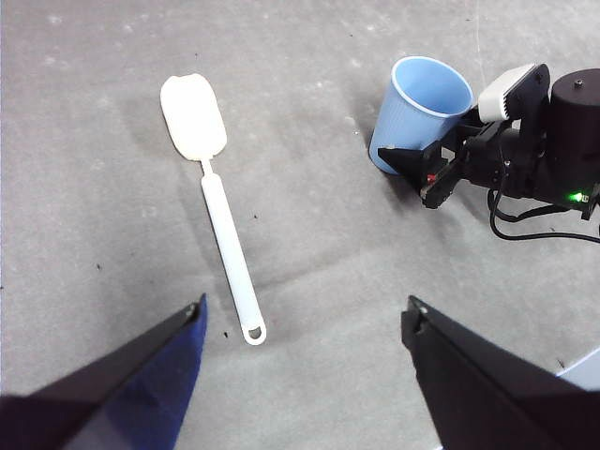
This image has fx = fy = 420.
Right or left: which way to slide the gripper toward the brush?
left

